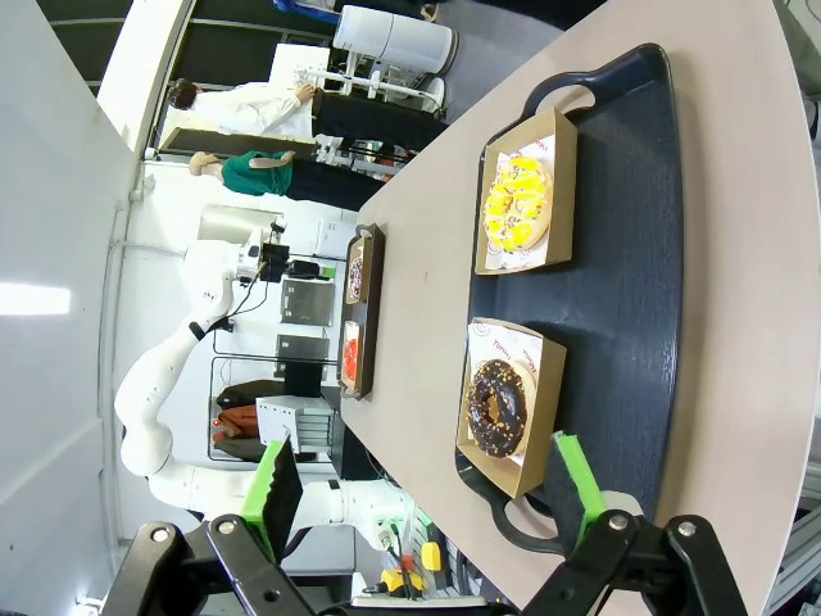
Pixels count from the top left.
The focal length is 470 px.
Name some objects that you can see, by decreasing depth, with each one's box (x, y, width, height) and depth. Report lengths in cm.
white cylindrical container: [334, 5, 121, 68], 261.6 cm
brown cardboard box: [340, 321, 24, 70], 106.6 cm
black plastic tray: [336, 225, 49, 175], 104.4 cm
brown cardboard box: [345, 237, 27, 67], 100.6 cm
chocolate frosted donut: [468, 359, 59, 99], 42.7 cm
yellow frosted donut: [484, 157, 69, 95], 41.9 cm
brown cardboard box: [457, 318, 109, 180], 39.0 cm
brown cardboard box: [475, 108, 102, 167], 37.6 cm
black plastic tray: [457, 44, 227, 508], 33.3 cm

